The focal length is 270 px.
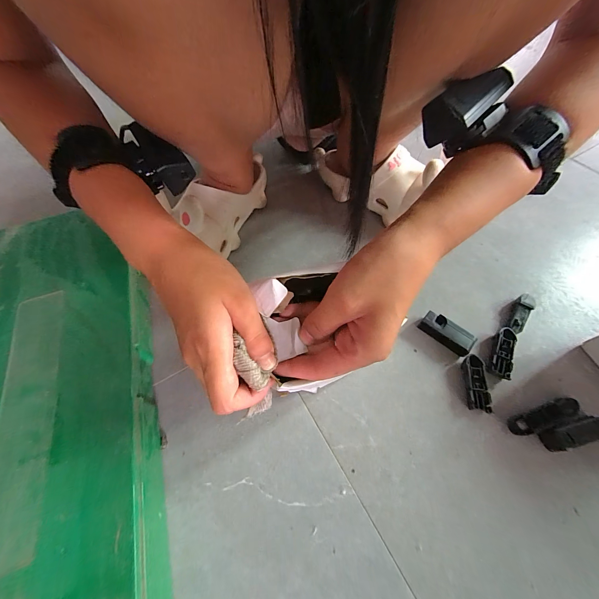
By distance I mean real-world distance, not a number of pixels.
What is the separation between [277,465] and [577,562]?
0.26 m

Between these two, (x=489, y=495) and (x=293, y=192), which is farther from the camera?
(x=293, y=192)

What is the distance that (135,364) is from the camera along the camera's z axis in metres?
0.28

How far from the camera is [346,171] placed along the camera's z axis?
43.3cm

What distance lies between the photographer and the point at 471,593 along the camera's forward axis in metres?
0.22

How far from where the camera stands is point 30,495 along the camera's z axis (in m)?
0.22

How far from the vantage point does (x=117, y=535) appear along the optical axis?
0.663 ft

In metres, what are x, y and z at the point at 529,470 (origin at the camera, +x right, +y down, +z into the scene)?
(0.217, 0.162, 0.259)

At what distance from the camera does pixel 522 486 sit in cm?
25.2

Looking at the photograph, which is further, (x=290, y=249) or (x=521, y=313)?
(x=290, y=249)

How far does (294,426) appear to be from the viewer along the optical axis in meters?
0.28

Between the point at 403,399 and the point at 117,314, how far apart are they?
0.33m

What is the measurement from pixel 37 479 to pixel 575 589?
17.36 inches

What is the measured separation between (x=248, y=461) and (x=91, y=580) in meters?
0.13

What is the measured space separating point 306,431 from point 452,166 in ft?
0.90

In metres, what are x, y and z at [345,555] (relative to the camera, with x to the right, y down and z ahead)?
(0.039, 0.216, 0.232)

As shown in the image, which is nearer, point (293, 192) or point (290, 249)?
point (290, 249)

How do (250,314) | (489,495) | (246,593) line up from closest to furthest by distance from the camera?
1. (250,314)
2. (246,593)
3. (489,495)

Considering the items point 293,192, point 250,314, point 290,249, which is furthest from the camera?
point 293,192

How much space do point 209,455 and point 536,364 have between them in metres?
0.36

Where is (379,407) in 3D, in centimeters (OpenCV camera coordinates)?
(8.5, 11.5, 29.0)

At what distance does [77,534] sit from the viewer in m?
0.20

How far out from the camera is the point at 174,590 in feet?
0.74
